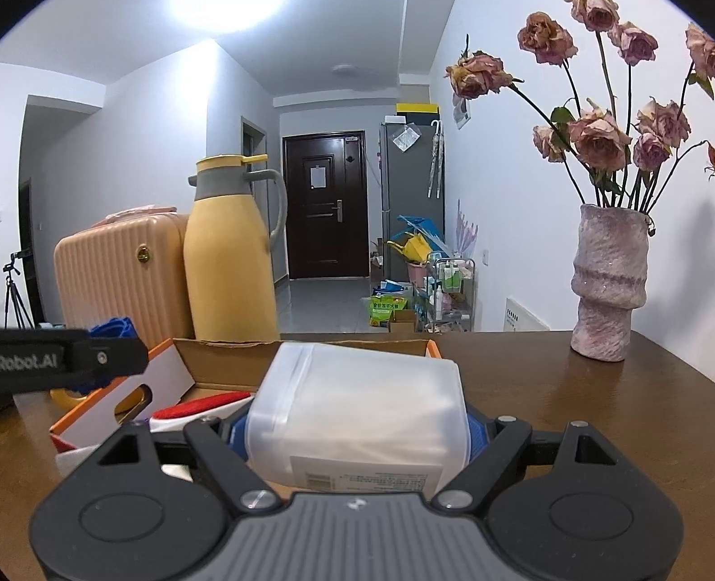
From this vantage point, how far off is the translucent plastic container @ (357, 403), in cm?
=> about 10.9 centimetres
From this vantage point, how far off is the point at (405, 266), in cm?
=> about 296.8 centimetres
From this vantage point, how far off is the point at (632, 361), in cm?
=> about 40.5 centimetres
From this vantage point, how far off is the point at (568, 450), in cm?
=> about 6.6 centimetres
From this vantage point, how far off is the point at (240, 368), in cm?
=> about 38.3 centimetres
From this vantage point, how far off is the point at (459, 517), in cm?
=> about 4.6 centimetres
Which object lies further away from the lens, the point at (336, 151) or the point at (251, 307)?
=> the point at (336, 151)
